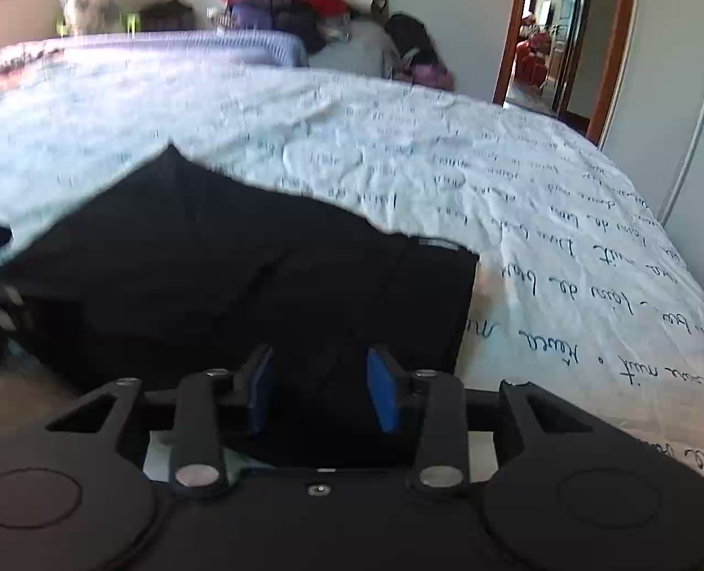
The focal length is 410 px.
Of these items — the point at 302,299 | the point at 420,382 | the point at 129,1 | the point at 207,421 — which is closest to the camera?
the point at 207,421

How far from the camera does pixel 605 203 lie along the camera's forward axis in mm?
403

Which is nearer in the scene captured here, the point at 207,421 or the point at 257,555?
the point at 257,555

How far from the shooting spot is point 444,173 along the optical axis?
0.410m

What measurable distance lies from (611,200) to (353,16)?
2.127m

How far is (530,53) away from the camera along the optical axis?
148.82 inches

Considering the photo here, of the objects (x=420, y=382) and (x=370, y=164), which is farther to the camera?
(x=370, y=164)

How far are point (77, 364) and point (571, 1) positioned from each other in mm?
4795

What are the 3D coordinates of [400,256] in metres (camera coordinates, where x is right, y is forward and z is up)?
(0.027, 0.234, 0.016)

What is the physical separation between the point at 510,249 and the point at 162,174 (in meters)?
0.282

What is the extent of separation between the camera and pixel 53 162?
353mm

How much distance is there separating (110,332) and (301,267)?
0.106 m

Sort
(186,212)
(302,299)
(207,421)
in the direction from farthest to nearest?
(186,212), (302,299), (207,421)

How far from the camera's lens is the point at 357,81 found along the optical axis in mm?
730

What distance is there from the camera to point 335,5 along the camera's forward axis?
1845 millimetres

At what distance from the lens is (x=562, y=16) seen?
335.0 cm

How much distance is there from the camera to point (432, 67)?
212.1cm

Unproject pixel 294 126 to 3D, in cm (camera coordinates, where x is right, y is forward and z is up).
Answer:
(-6.7, 46.3, 18.9)

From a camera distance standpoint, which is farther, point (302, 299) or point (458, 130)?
point (458, 130)

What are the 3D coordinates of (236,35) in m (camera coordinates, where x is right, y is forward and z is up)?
(-0.375, 1.168, 0.840)

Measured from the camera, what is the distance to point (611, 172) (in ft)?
1.660

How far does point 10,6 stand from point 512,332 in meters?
2.836

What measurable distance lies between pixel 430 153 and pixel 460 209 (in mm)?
130
